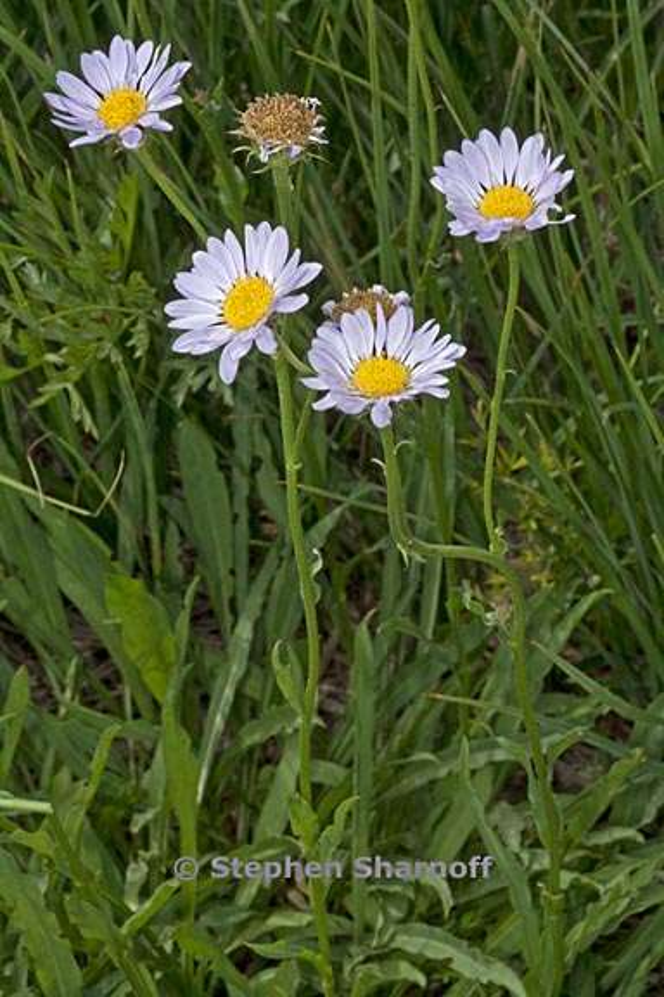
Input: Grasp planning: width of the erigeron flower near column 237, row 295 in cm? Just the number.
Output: 3.7
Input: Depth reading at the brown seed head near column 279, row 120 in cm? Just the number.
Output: 62.7
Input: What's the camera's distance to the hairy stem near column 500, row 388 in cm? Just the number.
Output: 62.5
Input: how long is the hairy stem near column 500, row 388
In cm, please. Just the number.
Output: 7.0
